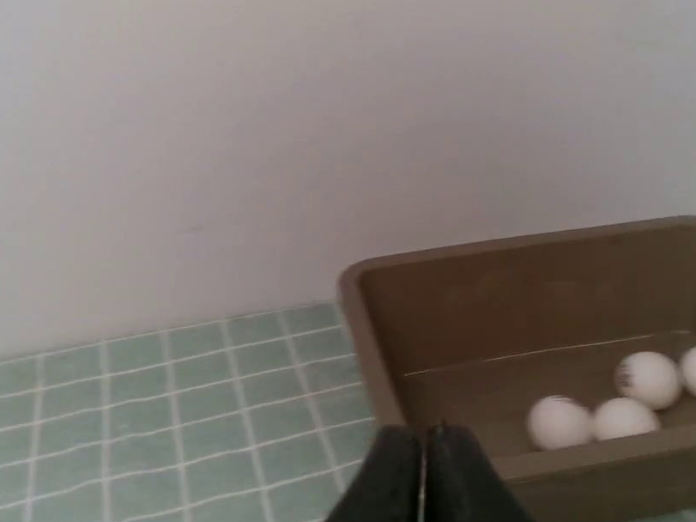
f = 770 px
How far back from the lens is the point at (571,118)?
Close to 64.8 centimeters.

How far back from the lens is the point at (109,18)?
Close to 54.1 centimeters.

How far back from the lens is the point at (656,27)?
Close to 62.8 centimeters.

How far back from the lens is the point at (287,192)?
Close to 62.7 centimeters.

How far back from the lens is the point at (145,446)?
Close to 53.6 centimeters.

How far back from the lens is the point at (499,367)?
Close to 57.3 centimeters.

